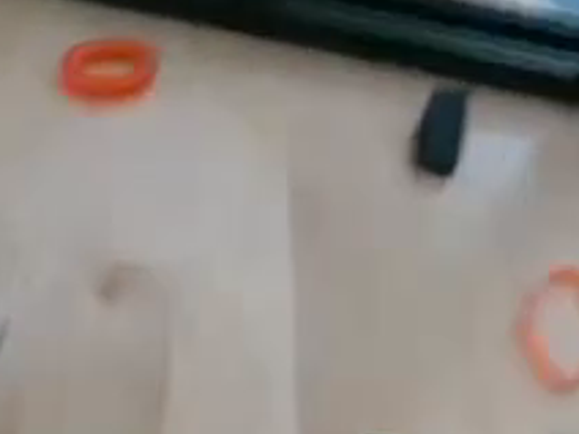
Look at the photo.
- the point at (383, 39) distance from viewpoint (inches): 20.6
- nearest to cam (the point at (252, 203)|the point at (378, 105)): point at (252, 203)
- which nearer the point at (72, 53) or the point at (547, 31): point at (72, 53)
- the point at (189, 137) depth (inches): 16.6
- depth to the point at (167, 230) (inches): 14.4
